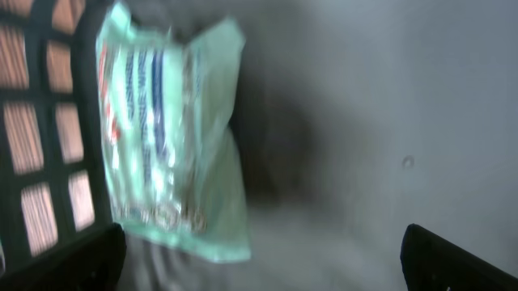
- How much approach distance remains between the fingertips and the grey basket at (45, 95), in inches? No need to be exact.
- 2 in
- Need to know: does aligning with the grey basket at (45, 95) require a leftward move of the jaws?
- yes
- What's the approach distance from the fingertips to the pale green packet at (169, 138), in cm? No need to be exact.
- 4 cm
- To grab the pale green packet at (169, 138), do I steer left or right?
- left
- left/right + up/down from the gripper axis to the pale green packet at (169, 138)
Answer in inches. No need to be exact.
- 2 in left; 1 in up
